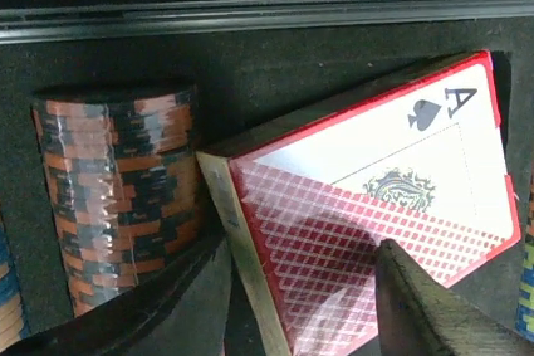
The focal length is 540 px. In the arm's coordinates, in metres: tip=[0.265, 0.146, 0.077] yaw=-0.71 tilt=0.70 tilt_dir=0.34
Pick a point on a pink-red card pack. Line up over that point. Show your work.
Pink-red card pack: pixel (373, 167)
Where the gripper would land: (304, 244)
Offset right in the picture ≈ 0.017 m
Offset up in the picture ≈ 0.021 m
Picture right, in the arm's axes = (cos(yaw), sin(yaw)) = (cos(-0.71), sin(-0.71)) = (0.758, -0.652)
Picture up, in the arm's axes = (-sin(yaw), cos(yaw)) = (0.652, 0.758)
Move = offset right × picture right + offset up × picture up = 0.017 × (0.758, -0.652) + 0.021 × (0.652, 0.758) = (0.027, 0.005) m
Target = tip + move = (0.265, 0.146) + (0.027, 0.005) = (0.292, 0.151) m
Distance to move = √(0.027² + 0.005²) = 0.027 m
Lined up to begin with (within 0.02 m)? 0.027 ≥ 0.02, so no
